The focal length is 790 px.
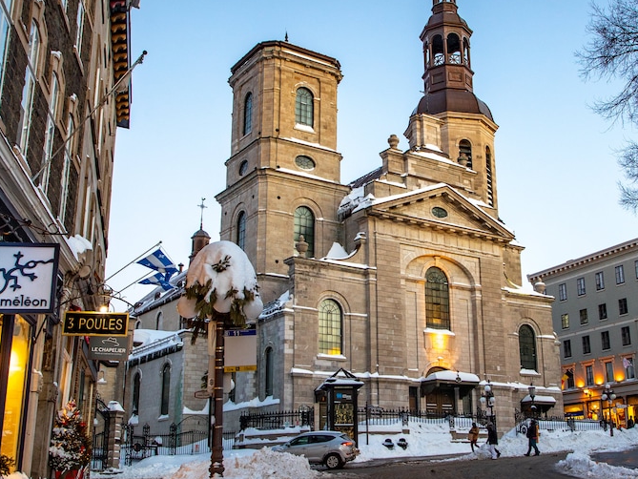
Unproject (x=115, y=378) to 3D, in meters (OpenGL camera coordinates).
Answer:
(-13.37, -9.18, -53.91)

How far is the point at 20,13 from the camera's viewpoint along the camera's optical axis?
42.0ft

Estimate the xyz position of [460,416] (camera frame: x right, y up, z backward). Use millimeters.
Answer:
(7242, -9081, -40296)

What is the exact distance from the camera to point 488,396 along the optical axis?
38250 millimetres

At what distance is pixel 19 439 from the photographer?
14.7 metres

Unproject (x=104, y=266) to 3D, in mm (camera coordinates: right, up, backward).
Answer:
(-8033, -1020, -30647)

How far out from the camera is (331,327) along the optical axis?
138 ft

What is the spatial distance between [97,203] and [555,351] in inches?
1308

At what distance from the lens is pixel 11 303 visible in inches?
402

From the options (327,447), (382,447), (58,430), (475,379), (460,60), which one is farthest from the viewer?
(460,60)

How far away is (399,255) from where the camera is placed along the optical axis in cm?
4463

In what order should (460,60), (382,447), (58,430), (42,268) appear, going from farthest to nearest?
1. (460,60)
2. (382,447)
3. (58,430)
4. (42,268)

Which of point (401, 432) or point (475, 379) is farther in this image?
point (475, 379)

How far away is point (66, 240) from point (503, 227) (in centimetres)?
3585

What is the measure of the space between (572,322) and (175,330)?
33278 millimetres

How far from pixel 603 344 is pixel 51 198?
5582 cm

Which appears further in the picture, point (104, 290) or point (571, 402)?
point (571, 402)

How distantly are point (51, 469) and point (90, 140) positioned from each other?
8369mm

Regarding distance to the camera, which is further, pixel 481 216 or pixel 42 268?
pixel 481 216

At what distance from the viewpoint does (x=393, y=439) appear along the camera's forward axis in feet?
114

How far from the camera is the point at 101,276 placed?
28781mm

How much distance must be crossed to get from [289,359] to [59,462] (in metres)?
22.2

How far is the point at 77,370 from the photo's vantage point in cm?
2347
